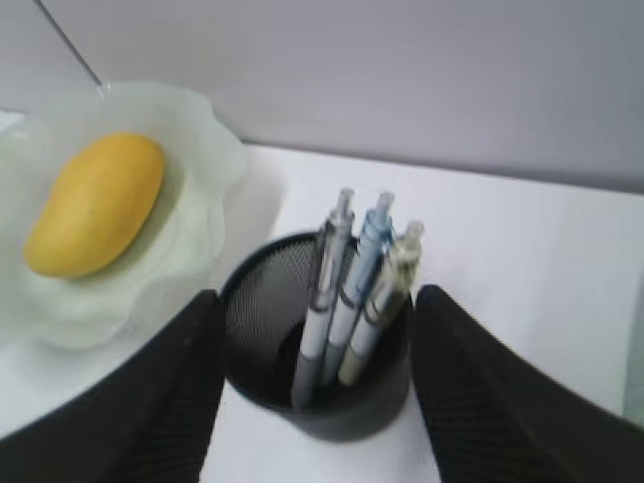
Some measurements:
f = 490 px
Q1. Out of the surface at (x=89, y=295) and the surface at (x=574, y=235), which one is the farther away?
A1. surface at (x=89, y=295)

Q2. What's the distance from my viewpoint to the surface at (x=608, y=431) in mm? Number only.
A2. 65

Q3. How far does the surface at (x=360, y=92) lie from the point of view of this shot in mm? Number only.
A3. 309

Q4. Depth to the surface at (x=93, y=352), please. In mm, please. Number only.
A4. 313

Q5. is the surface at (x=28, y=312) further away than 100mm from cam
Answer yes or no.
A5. Yes

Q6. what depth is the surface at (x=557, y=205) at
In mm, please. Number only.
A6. 306

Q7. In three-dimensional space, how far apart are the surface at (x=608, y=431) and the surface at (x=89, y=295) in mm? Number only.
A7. 340

